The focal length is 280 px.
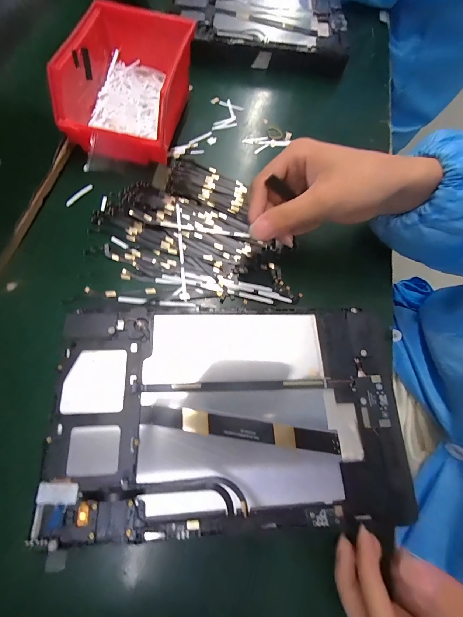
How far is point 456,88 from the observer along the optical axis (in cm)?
62.8

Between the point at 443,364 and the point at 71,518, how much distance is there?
0.366 meters

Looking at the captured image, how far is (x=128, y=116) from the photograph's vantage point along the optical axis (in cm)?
29.4

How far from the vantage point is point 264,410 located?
0.675 ft

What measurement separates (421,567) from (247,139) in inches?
15.33

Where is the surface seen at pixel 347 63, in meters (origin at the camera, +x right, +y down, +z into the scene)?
(0.153, -0.328, 0.376)

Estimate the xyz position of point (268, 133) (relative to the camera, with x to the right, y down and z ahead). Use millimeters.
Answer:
(44, -211, 338)

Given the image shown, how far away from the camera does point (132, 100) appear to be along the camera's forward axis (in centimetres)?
30.1

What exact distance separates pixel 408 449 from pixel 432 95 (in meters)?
0.732

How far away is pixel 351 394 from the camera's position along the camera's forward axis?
21.8cm

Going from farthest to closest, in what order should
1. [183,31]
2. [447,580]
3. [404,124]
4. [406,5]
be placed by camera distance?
[404,124], [406,5], [183,31], [447,580]

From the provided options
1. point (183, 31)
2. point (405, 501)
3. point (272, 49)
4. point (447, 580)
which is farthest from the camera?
point (272, 49)

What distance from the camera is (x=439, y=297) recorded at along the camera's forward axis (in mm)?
427

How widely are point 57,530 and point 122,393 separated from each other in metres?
0.082

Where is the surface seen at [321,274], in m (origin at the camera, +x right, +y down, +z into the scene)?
(0.103, -0.039, 0.326)

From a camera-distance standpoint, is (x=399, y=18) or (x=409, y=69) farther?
(x=409, y=69)

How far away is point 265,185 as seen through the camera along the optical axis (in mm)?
210

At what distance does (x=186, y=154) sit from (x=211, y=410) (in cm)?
27.3

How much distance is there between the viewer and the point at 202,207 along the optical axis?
0.940ft

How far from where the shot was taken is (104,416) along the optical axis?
19.2 centimetres

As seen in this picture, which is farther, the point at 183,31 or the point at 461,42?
the point at 461,42

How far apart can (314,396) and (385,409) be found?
5.4cm
